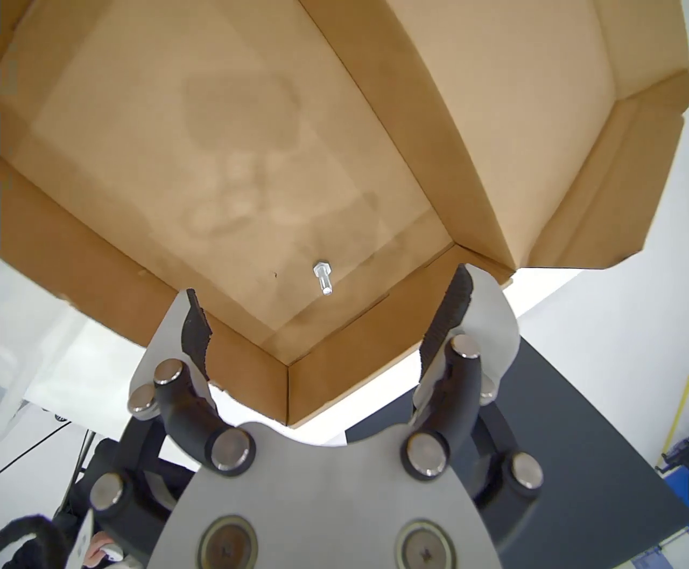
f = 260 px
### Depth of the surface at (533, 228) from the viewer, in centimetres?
16.5 centimetres

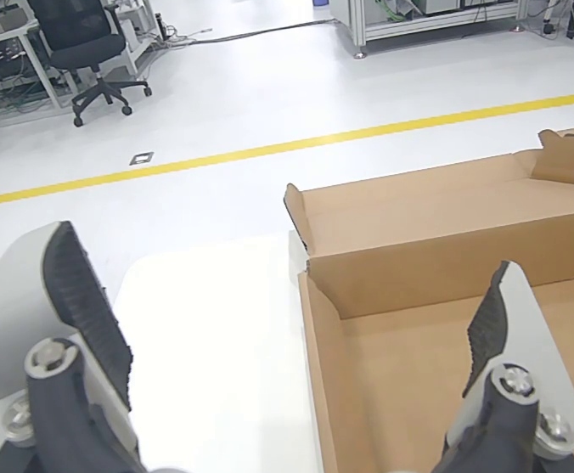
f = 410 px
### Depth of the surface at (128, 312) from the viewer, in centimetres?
43.2 centimetres

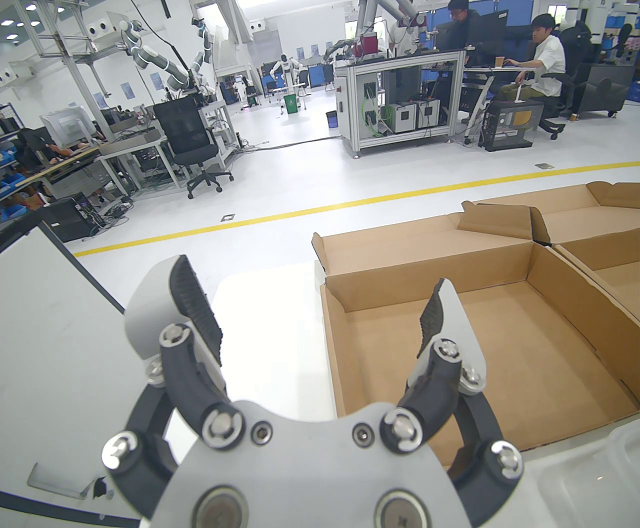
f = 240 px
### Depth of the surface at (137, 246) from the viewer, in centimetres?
218.0 centimetres

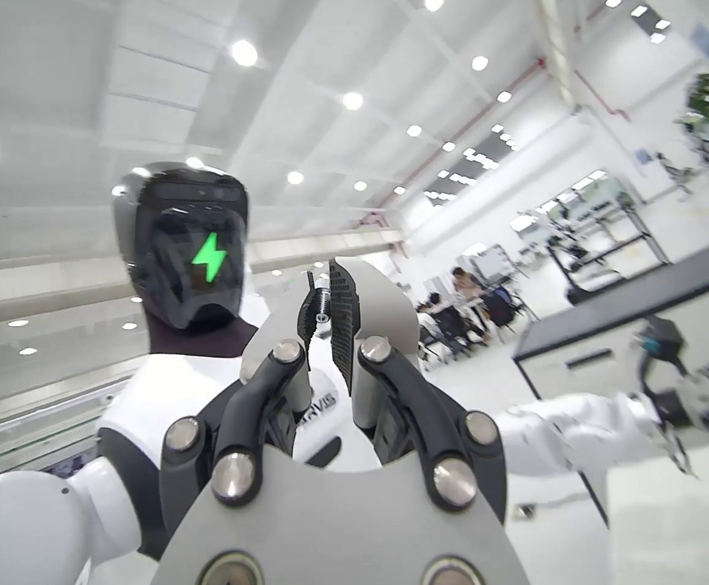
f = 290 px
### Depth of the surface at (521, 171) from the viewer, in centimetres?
508.3 centimetres

